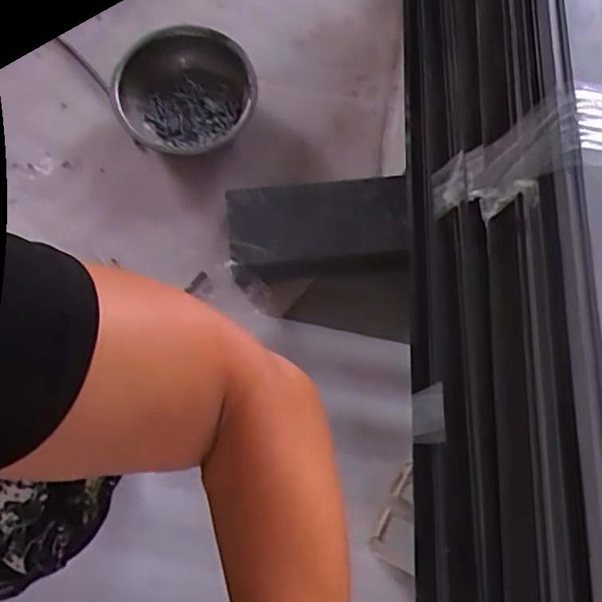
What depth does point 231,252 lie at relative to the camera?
0.738 m

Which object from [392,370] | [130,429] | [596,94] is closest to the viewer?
[130,429]

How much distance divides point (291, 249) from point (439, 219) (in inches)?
8.41

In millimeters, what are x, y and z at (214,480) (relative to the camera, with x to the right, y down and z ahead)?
(-43, 89, 311)

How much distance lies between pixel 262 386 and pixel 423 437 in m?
0.310

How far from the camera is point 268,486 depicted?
293mm

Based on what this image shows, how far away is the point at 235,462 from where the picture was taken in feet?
0.977

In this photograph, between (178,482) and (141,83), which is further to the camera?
(141,83)

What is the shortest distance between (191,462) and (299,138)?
0.639 meters

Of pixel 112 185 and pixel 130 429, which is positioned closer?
pixel 130 429

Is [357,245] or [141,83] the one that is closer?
[357,245]

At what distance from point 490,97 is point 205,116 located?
40.3 cm

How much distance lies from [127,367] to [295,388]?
8.9cm

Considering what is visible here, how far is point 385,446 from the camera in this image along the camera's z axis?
0.711 meters

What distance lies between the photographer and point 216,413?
29.5 cm

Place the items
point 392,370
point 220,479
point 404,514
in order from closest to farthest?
point 220,479
point 404,514
point 392,370

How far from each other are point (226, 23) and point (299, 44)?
121 millimetres

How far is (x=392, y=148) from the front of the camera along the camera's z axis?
37.45 inches

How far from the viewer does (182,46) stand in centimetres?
82.8

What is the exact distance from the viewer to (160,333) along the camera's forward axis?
0.924 feet

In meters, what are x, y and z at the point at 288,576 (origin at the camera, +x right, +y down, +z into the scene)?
(-0.006, 0.128, 0.291)

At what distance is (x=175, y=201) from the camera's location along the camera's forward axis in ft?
2.612

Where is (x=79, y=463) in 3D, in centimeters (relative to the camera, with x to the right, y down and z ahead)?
(-9.8, 7.2, 27.8)
